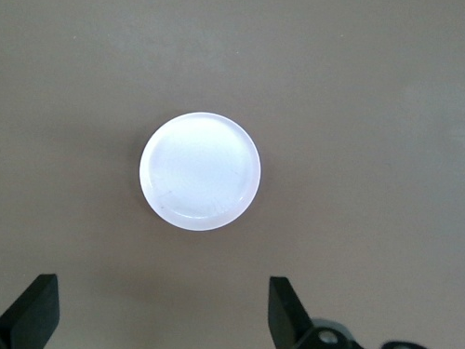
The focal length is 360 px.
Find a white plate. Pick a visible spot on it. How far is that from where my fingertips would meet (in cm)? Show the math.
Where the fingertips would meet: pixel (167, 285), depth ~ 16.4 cm
White plate: pixel (200, 167), depth ~ 56.6 cm
Ahead = object depth - fingertip depth = 56.6 - 16.4 = 40.2 cm
Right of the fingertips ~ 2.5 cm
Down from the fingertips ~ -3.9 cm
Straight-line distance = sqrt(ahead**2 + right**2 + down**2) = sqrt(40.2**2 + 2.5**2 + (-3.9)**2) = 40.5 cm
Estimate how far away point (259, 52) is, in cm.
54.2
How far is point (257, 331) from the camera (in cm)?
62.6
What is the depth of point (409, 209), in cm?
59.8
